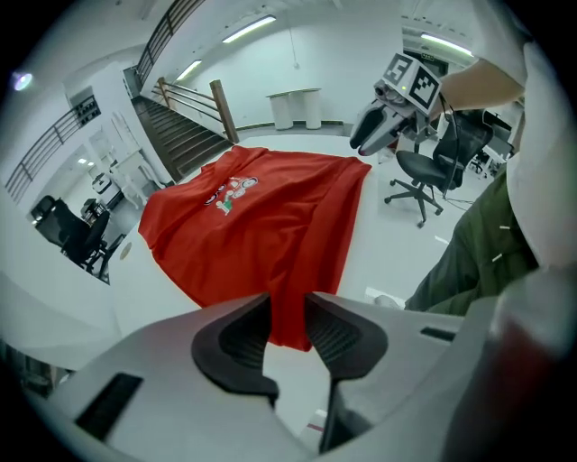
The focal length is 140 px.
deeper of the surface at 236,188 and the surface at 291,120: surface at 291,120
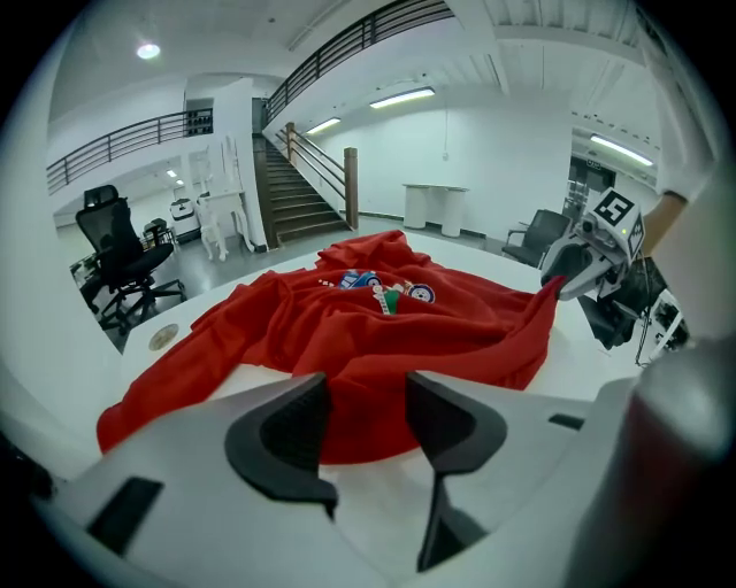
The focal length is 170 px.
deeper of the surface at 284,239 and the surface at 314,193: surface at 314,193
